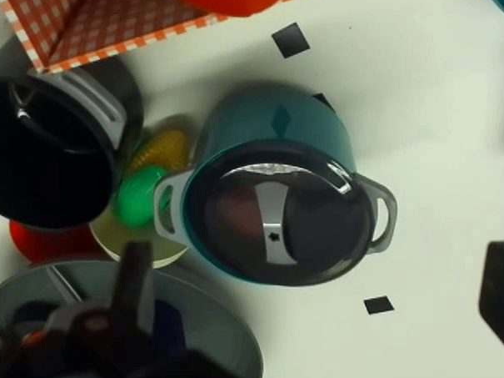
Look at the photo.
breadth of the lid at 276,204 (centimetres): 11.4
